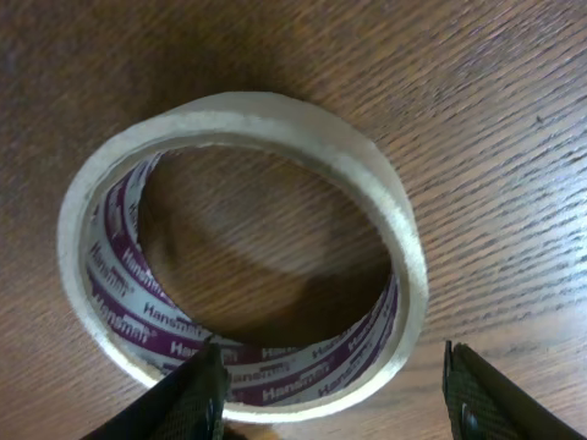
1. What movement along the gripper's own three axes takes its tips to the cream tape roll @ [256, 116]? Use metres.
0.015 m left, then 0.058 m up, then 0.003 m forward
